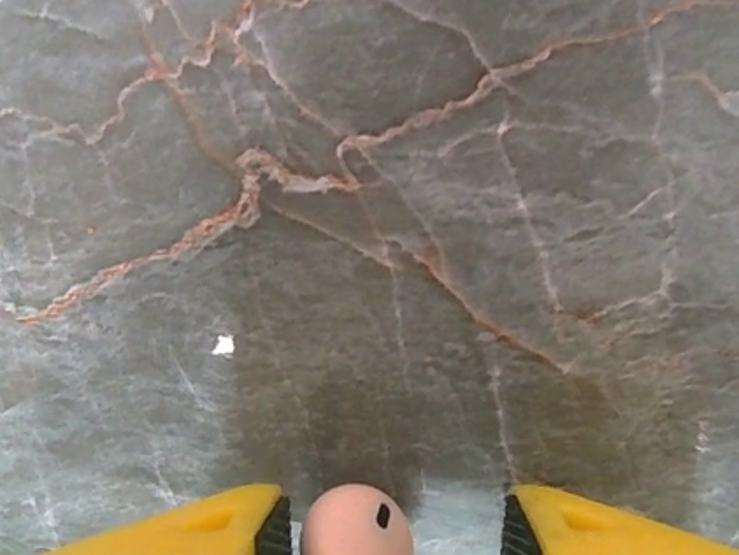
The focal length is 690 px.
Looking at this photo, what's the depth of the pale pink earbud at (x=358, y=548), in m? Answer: about 0.086 meters
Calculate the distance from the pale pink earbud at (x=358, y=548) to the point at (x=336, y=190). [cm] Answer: about 4.4 centimeters
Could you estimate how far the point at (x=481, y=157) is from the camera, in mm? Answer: about 76 millimeters
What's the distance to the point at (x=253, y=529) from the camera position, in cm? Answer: about 7.7 centimeters
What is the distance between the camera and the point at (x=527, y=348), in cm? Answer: about 8.3 centimeters
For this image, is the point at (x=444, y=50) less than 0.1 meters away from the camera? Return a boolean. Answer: true
